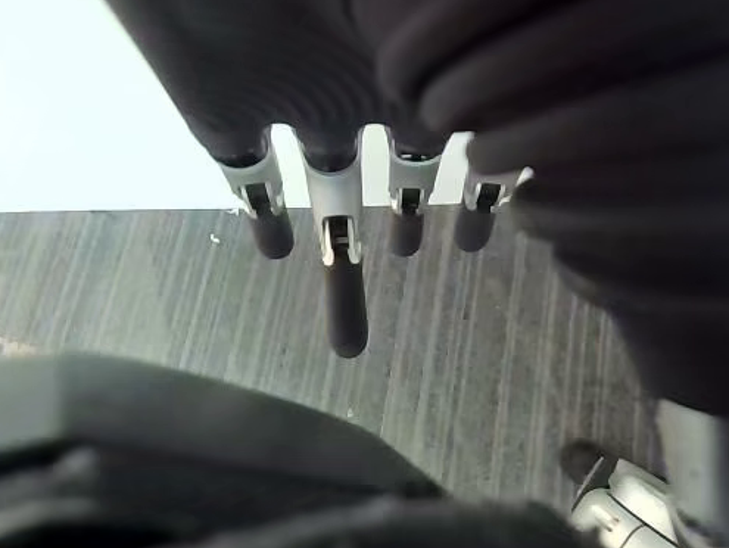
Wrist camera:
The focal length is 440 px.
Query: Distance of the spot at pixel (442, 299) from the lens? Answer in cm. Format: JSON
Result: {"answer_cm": 64.1}
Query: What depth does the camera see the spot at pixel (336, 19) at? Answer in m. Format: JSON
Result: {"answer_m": 0.064}
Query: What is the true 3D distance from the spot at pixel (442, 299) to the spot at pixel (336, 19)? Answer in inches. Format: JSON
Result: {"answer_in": 23.4}
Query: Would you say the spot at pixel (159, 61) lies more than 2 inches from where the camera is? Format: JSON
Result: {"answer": true}
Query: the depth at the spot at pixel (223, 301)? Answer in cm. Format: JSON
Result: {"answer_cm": 78.5}
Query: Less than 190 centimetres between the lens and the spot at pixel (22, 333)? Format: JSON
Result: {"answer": true}
